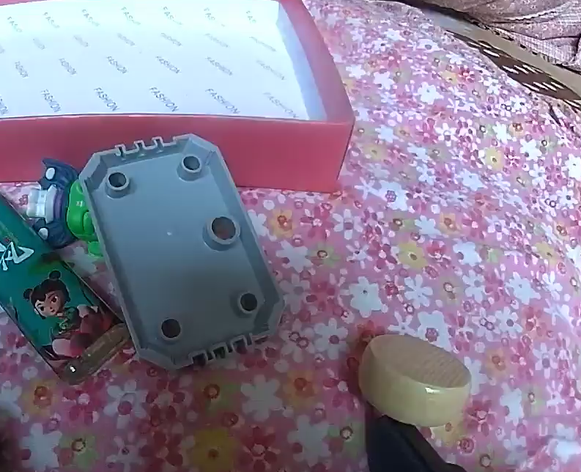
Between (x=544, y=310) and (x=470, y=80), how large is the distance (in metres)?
0.144

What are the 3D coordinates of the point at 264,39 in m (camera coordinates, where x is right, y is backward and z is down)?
(-0.011, -0.260, -0.121)

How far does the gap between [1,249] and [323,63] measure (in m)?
0.149

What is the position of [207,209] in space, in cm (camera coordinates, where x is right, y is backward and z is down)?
(-2.5, -13.4, -0.8)

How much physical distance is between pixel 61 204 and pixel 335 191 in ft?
0.324

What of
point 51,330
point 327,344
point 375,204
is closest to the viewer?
point 51,330

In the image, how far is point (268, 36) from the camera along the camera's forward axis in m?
0.263

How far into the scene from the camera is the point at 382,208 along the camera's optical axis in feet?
0.568

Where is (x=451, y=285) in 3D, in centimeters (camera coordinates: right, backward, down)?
(5.8, -15.4, 1.6)

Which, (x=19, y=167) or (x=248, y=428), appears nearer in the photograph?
(x=248, y=428)

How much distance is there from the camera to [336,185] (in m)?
0.175

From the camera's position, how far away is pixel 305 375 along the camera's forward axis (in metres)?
0.120

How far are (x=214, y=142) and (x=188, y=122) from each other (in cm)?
1.2

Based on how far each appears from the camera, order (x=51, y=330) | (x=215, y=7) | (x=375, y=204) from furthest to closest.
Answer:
(x=215, y=7) > (x=375, y=204) > (x=51, y=330)

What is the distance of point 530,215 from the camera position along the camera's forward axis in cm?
19.2

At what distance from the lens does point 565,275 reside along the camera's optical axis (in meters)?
0.171

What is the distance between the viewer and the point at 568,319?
0.155 m

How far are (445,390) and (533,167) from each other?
0.516 feet

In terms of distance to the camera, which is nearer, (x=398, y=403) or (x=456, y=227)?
(x=398, y=403)

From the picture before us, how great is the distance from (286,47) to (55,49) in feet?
0.442

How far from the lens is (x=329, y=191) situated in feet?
0.554

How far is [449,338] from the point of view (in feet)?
0.452

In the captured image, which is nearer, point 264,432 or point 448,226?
point 264,432
